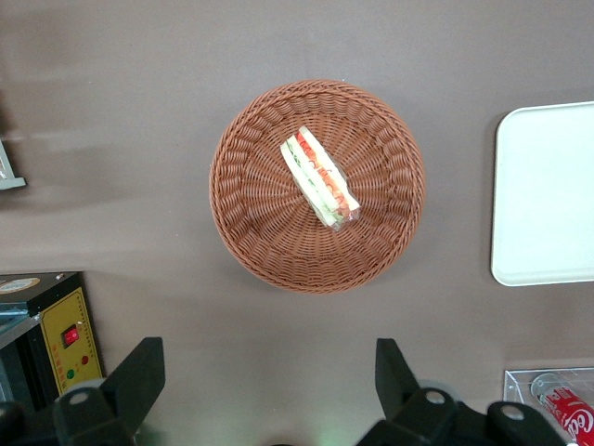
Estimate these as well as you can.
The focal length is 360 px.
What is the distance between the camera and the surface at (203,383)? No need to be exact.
64 centimetres

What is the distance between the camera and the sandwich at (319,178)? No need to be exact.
44 centimetres

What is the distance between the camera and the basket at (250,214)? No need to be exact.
55 centimetres

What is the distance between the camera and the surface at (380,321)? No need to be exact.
59 centimetres

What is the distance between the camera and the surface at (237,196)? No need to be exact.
53 centimetres

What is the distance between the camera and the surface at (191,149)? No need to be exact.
54 centimetres

